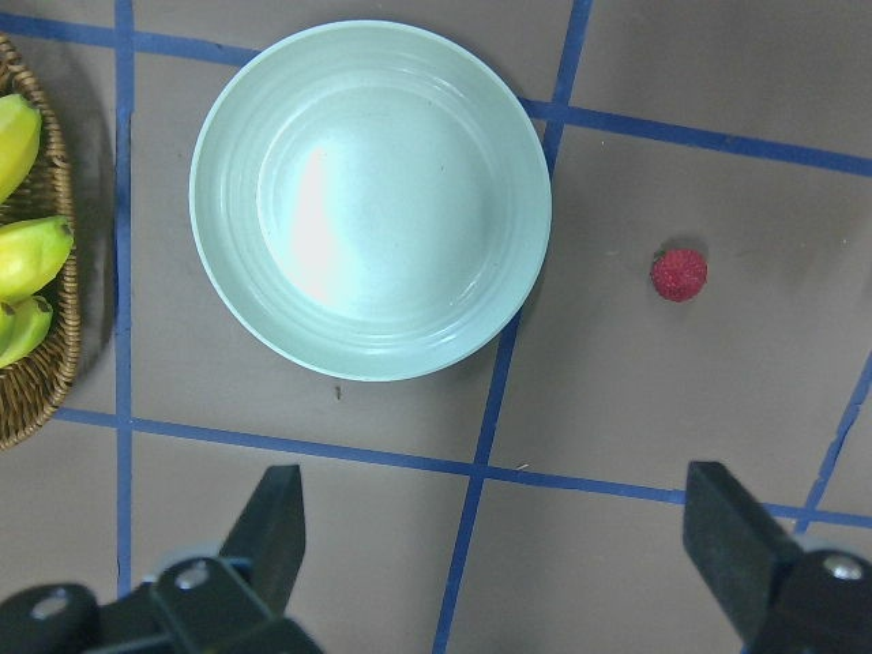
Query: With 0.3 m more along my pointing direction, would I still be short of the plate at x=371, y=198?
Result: nope
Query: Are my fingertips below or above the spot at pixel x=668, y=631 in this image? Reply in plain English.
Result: The fingertips appear above the spot at pixel x=668, y=631 in the image.
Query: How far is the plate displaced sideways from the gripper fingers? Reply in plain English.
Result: For the fingers to line up with the plate, the hand should shift 0.060 m left.
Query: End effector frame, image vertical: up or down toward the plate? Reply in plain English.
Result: Aiming the end effector at the plate requires, in the camera image, a move up.
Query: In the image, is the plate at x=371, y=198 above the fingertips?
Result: Yep.
